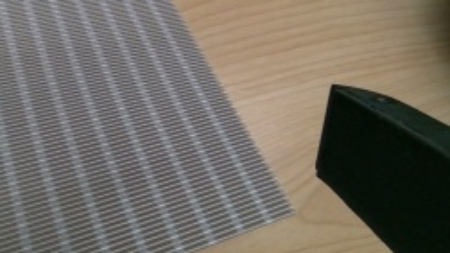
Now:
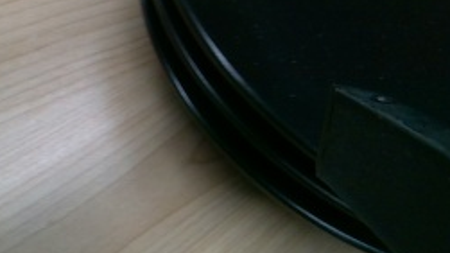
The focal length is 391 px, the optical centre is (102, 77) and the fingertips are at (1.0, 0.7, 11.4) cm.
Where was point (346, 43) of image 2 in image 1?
out of view
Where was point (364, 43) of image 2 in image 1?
out of view
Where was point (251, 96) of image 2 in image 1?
out of view
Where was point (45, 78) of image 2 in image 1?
[375, 54]
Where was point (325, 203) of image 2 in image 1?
out of view
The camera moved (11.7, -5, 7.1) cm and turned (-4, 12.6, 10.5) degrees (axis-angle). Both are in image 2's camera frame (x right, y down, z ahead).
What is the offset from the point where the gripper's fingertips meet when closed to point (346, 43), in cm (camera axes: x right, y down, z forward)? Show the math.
In image 1: out of view, so can't triangulate
Estimated depth ≈ 18.7 cm
Right of the camera = (x - centre x) · depth / focal length = (346 - 102) · 18.7 / 391 = 11.7 cm
Down from the camera = (y - centre y) · depth / focal length = (43 - 77) · 18.7 / 391 = -1.6 cm
Offset = (right, down, depth) - fingertips = (11.7, -1.6, 18.7) - (1.0, 0.7, 11.4) = (10.7, -2.3, 7.3) cm
If I closed now, would that point be between the fingertips? no
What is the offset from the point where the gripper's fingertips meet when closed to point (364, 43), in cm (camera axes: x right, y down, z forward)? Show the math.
In image 1: out of view, so can't triangulate
Estimated depth ≈ 18.9 cm
Right of the camera = (x - centre x) · depth / focal length = (364 - 102) · 18.9 / 391 = 12.7 cm
Down from the camera = (y - centre y) · depth / focal length = (43 - 77) · 18.9 / 391 = -1.6 cm
Offset = (right, down, depth) - fingertips = (12.7, -1.6, 18.9) - (1.0, 0.7, 11.4) = (11.7, -2.3, 7.5) cm
If I closed now, would that point be between the fingertips? no
